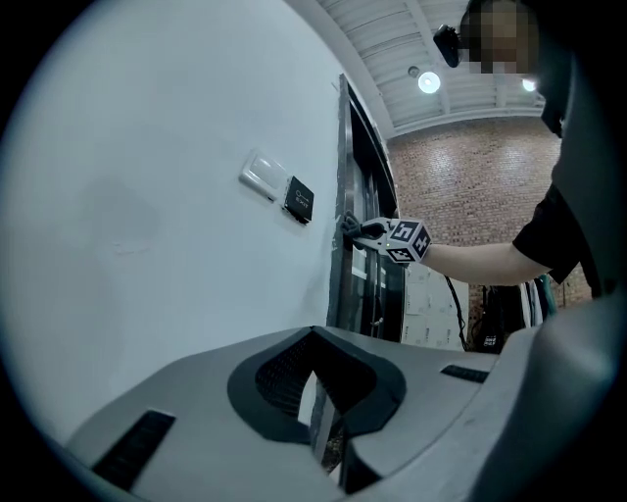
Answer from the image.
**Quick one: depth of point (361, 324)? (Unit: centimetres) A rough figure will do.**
105 centimetres

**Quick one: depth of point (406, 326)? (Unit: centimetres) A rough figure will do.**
165 centimetres

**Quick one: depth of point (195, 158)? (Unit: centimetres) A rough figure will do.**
17 centimetres

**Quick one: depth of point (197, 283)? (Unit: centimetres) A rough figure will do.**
16 centimetres

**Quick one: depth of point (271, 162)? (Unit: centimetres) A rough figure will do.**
27 centimetres

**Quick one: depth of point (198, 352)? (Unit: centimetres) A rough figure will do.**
14 centimetres

